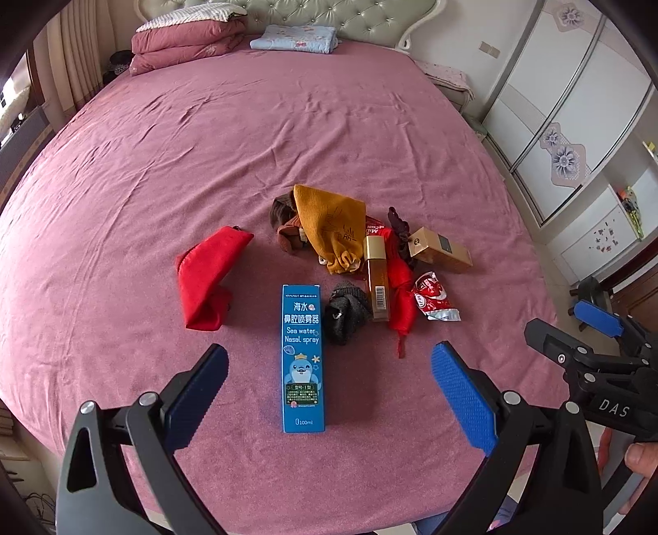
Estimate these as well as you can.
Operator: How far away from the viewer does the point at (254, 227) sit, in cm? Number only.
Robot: 38.9
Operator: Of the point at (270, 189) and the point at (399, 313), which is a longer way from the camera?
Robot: point at (270, 189)
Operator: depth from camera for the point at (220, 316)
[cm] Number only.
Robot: 27.4
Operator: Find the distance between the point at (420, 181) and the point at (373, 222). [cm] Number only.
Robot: 20.4
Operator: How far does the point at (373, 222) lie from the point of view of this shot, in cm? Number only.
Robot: 40.7
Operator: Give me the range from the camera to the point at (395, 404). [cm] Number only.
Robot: 29.8
